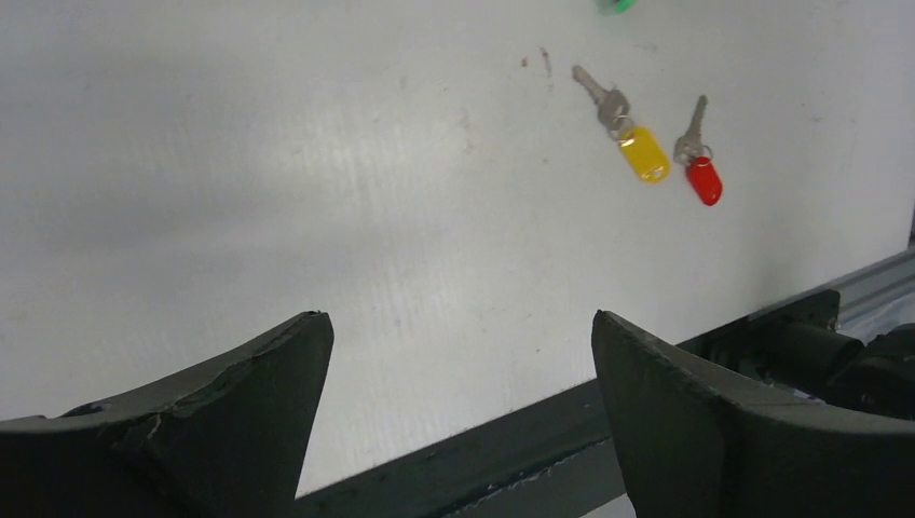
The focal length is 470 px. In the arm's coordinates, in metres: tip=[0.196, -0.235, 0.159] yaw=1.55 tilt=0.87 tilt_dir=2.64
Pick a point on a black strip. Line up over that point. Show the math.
Black strip: at (550, 424)
Spot straight below the gripper: (361, 274)
Error right in the image ≈ 0.130 m
Error up in the image ≈ -0.116 m
Image right, in the arm's axes = (cos(yaw), sin(yaw)) = (cos(1.55), sin(1.55)) = (0.021, 1.000)
Image up, in the arm's axes = (-sin(yaw), cos(yaw)) = (-1.000, 0.021)
Move = error right · image right + error up · image up = 0.130 · (0.021, 1.000) + (-0.116) · (-1.000, 0.021) = (0.119, 0.128) m
Goal = tip + move = (0.196, -0.235) + (0.119, 0.128) = (0.315, -0.107) m
Distance to move = √(0.119² + 0.128²) = 0.175 m
Lined up already (within 0.02 m)? 0.175 ≥ 0.02, so no
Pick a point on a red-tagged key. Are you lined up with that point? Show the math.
Red-tagged key: at (699, 164)
Spot straight below the gripper: (361, 274)
Error right in the image ≈ 0.235 m
Error up in the image ≈ 0.064 m
Image right, in the arm's axes = (cos(yaw), sin(yaw)) = (cos(1.55), sin(1.55)) = (0.021, 1.000)
Image up, in the arm's axes = (-sin(yaw), cos(yaw)) = (-1.000, 0.021)
Move = error right · image right + error up · image up = 0.235 · (0.021, 1.000) + 0.064 · (-1.000, 0.021) = (-0.059, 0.236) m
Goal = tip + move = (0.196, -0.235) + (-0.059, 0.236) = (0.137, 0.001) m
Distance to move = √((-0.059)² + 0.236²) = 0.243 m
Lined up (within 0.02 m)? 0.243 ≥ 0.02, so no
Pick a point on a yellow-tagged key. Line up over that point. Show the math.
Yellow-tagged key: at (632, 137)
Spot straight below the gripper: (361, 274)
Error right in the image ≈ 0.174 m
Error up in the image ≈ 0.079 m
Image right, in the arm's axes = (cos(yaw), sin(yaw)) = (cos(1.55), sin(1.55)) = (0.021, 1.000)
Image up, in the arm's axes = (-sin(yaw), cos(yaw)) = (-1.000, 0.021)
Move = error right · image right + error up · image up = 0.174 · (0.021, 1.000) + 0.079 · (-1.000, 0.021) = (-0.075, 0.176) m
Goal = tip + move = (0.196, -0.235) + (-0.075, 0.176) = (0.121, -0.059) m
Distance to move = √((-0.075)² + 0.176²) = 0.191 m
Lined up already (within 0.02 m)? 0.191 ≥ 0.02, so no
